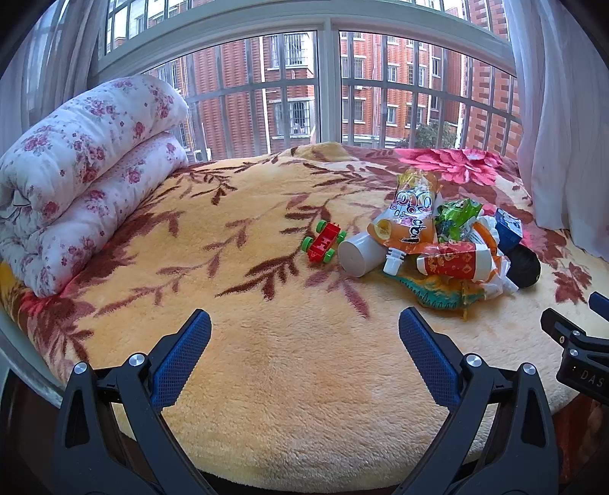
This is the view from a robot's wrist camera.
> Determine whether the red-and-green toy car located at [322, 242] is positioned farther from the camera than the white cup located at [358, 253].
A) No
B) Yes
B
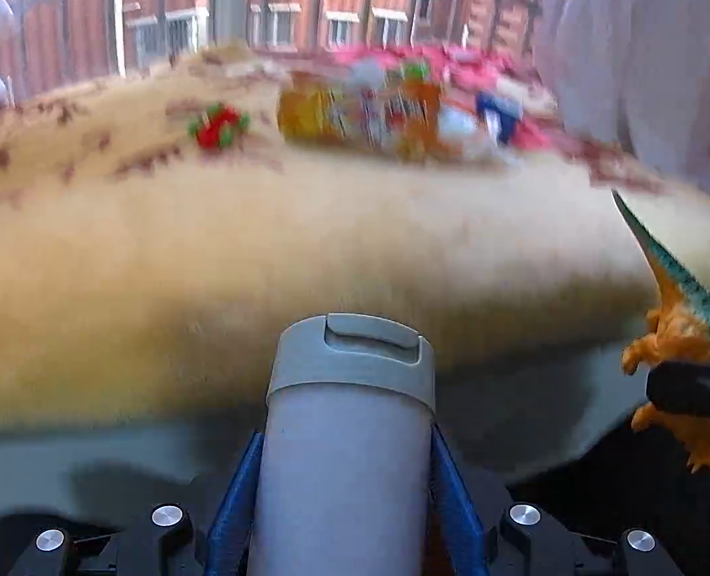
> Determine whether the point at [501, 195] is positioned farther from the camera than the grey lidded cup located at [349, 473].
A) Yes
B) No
A
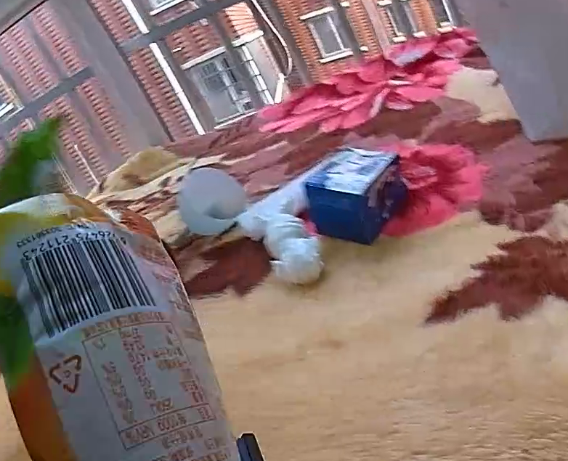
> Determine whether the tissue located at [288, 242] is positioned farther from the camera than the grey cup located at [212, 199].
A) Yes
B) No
B
